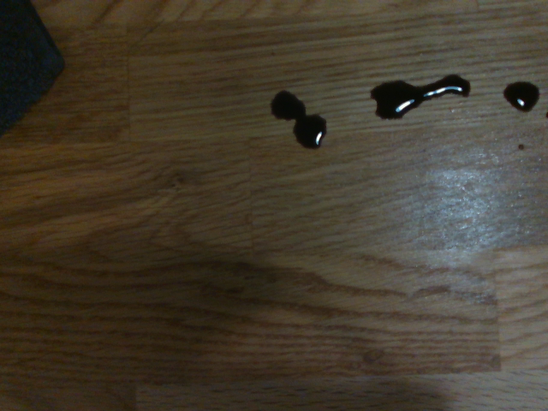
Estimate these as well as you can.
How far off is point x=188, y=390 from whoever took this picture? (in centimetres) Digits only. 20.6
how far apart the spill near x=402, y=97 and point x=110, y=356
(in centimetres) Digits only. 15.5
Distance of point x=512, y=108 from the lens? (in centimetres) Digits only. 21.0
